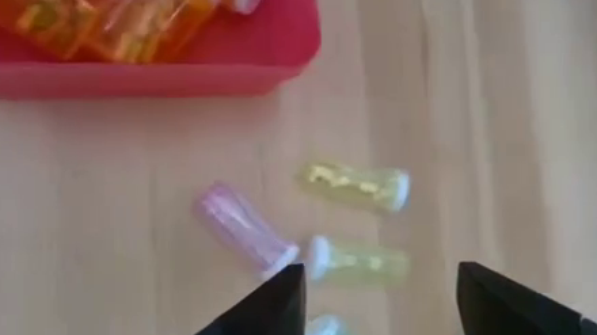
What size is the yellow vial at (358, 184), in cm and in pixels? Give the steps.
Actual span ≈ 6.9 cm
Endpoints: (300, 175), (408, 193)
Span in pixels = √((408 - 300)² + (193 - 175)²) = 109 px
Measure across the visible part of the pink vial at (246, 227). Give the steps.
Actual span ≈ 2.3 cm
Endpoints: (231, 245), (259, 215)
Span in pixels = √((259 - 231)² + (245 - 215)²) = 41 px
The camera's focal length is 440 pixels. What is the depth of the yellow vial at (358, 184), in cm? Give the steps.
Depth = focal length · actual span / span in pixels = 440 · 6.9 / 109 = 27.9 cm
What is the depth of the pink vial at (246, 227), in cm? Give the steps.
Depth = focal length · actual span / span in pixels = 440 · 2.3 / 41 = 24.7 cm
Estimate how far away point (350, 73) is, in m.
0.29
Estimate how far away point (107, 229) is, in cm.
24.0
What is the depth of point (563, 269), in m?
0.34
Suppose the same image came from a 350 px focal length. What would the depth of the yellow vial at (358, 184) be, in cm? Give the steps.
Depth = focal length · actual span / span in pixels = 350 · 6.9 / 109 = 22.2 cm
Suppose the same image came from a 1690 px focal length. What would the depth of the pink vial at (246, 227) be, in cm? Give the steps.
Depth = focal length · actual span / span in pixels = 1690 · 2.3 / 41 = 94.8 cm
